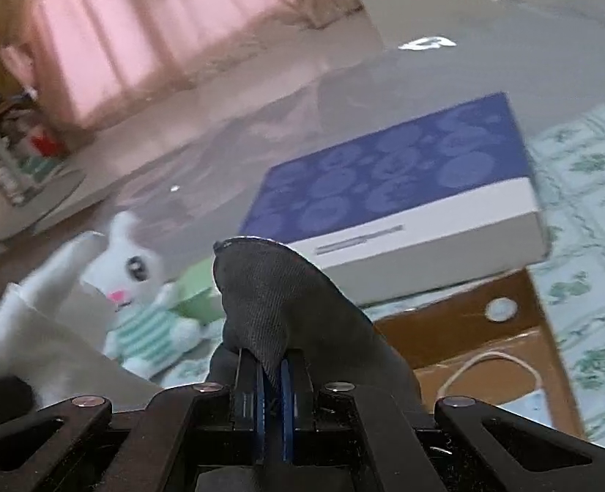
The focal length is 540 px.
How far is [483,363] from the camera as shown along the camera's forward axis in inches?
16.72

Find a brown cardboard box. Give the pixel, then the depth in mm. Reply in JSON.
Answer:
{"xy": [483, 332], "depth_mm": 430}

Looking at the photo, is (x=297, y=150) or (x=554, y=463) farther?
(x=297, y=150)

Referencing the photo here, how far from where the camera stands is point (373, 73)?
1.099 metres

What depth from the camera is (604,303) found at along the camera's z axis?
15.65 inches

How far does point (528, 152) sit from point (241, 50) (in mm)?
1604

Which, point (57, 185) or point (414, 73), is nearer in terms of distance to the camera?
point (414, 73)

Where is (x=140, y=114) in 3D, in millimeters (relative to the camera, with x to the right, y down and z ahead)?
(-652, -529, 2105)

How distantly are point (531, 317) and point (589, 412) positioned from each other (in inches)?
3.90

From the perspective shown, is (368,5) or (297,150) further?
(368,5)

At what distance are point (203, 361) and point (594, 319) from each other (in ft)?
1.366

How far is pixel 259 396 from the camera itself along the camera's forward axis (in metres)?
0.103

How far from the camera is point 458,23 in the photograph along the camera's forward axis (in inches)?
43.88

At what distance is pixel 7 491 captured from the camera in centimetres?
5.6

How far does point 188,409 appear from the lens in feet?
0.290

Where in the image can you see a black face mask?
[277, 303]

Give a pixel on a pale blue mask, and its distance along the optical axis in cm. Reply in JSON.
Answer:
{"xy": [534, 398], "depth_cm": 37.2}

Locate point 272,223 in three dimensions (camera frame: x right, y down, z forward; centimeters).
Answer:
(-3.7, -2.7, 66.3)

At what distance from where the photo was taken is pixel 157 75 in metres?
2.069

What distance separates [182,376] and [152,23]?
173.6cm
